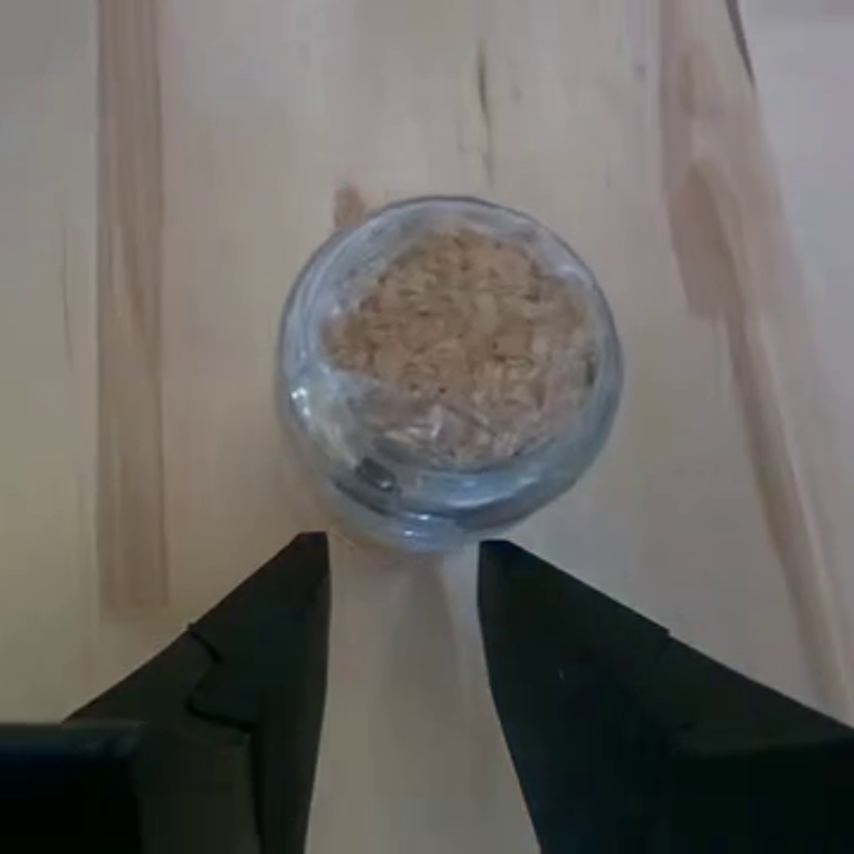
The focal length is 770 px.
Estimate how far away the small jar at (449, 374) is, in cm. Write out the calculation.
Real size ≈ 4.7 cm
Edge pixels: (360, 222), (531, 512)
Size in pixels = √((531 − 360)² + (512 − 222)²) = 337 px
Depth = focal length × real size / size in pixels = 770 × 4.7 / 337 = 10.7 cm
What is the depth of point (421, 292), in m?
0.106
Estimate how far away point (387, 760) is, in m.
0.123
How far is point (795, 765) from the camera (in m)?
0.044
